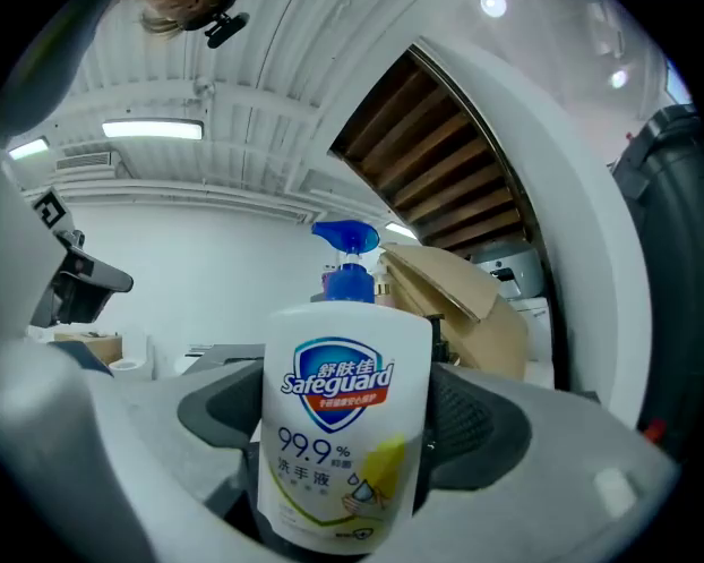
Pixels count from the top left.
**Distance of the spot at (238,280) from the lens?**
2.06m

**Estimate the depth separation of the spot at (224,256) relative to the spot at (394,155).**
0.50m

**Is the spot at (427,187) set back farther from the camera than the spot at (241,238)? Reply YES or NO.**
NO

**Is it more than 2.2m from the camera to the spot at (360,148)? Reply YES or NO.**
NO

